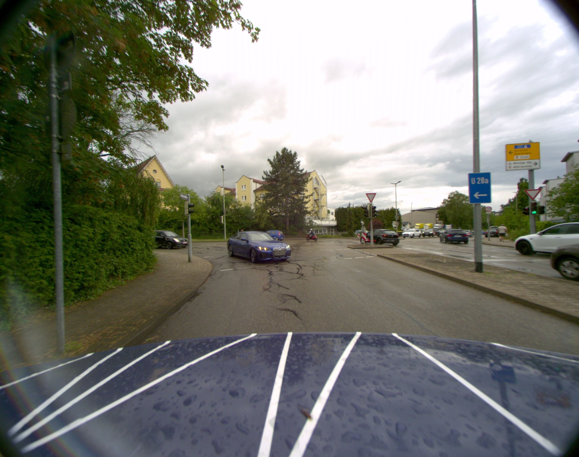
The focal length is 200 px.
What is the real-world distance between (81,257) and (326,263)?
801 cm

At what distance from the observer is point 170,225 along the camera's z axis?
119ft

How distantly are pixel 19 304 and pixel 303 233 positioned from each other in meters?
36.0

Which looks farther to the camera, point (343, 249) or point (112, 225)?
point (343, 249)

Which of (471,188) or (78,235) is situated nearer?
(78,235)

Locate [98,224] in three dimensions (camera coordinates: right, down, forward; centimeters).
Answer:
(-453, -15, 479)

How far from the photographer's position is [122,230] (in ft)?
18.7

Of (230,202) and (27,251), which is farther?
(230,202)

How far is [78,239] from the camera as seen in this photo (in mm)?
4005

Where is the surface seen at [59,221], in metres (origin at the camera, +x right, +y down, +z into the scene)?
(-4.23, -0.17, 3.71)

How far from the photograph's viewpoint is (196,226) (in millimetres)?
34200

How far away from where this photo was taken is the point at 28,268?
3.27 m

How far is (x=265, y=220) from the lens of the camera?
33788mm

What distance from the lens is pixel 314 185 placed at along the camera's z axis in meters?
54.1

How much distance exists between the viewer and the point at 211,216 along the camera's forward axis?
33.9m

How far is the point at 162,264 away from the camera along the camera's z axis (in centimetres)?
908

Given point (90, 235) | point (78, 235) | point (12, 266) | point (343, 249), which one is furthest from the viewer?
point (343, 249)

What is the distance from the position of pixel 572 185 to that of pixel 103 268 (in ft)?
75.5

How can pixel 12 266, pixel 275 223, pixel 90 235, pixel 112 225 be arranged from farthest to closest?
pixel 275 223, pixel 112 225, pixel 90 235, pixel 12 266

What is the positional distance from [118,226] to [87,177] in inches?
100

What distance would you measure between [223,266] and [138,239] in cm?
374

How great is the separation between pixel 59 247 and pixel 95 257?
116 cm

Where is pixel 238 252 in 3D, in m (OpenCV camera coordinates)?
(-2.75, 1.12, 10.74)
